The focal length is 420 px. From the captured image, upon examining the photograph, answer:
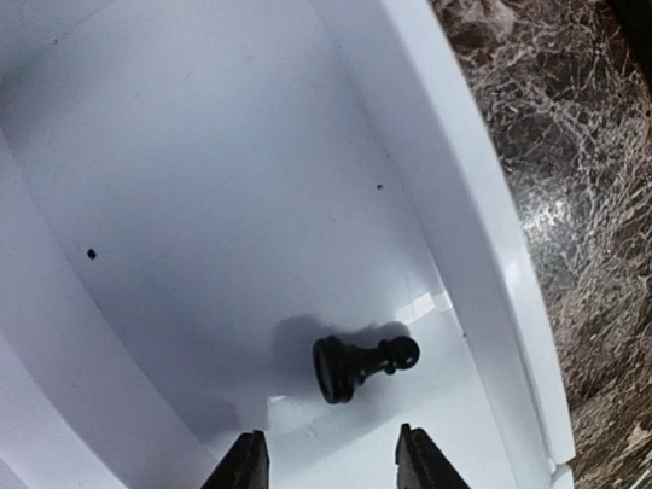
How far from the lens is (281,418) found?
0.103 m

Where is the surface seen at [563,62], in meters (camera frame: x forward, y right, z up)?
(0.088, 0.061, 0.046)

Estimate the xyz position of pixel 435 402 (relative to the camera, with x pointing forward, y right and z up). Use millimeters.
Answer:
(107, 30, -44)

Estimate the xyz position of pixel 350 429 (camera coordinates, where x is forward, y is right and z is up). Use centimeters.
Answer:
(10.6, 0.7, -5.1)

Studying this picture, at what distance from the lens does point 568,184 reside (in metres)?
0.097

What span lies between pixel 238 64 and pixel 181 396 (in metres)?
0.081

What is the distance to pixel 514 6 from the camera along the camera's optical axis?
0.272 ft

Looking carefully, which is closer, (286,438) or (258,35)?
(258,35)

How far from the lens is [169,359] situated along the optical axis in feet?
0.312

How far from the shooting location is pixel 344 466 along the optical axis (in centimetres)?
11.0

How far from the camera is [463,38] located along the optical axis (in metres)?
0.084

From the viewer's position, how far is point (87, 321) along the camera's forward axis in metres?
0.084

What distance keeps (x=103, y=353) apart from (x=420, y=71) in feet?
0.286

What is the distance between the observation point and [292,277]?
9.2cm

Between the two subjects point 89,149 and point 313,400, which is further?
point 313,400

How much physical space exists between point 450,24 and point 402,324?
7.2 centimetres

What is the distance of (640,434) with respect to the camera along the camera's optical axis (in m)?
0.133

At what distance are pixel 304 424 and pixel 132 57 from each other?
9.9cm

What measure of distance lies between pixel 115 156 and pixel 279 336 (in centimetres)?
5.6

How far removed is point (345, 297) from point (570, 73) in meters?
0.082
